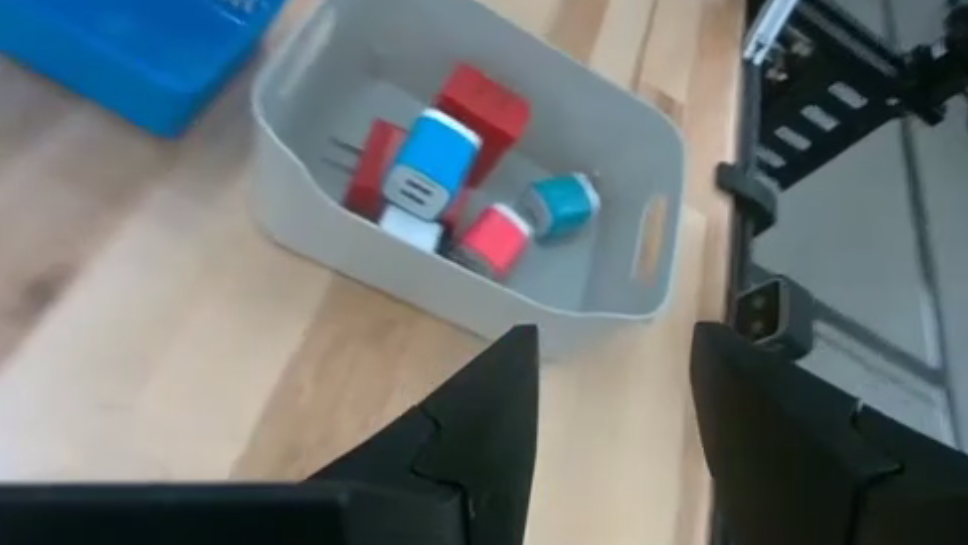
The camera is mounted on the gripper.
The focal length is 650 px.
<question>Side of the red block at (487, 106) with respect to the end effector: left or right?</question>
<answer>Left</answer>
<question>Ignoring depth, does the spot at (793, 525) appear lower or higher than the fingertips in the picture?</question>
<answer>Lower</answer>
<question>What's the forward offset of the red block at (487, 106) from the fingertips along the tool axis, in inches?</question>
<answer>About 9.4 inches</answer>
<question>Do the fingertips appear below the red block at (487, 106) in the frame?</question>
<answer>Yes</answer>
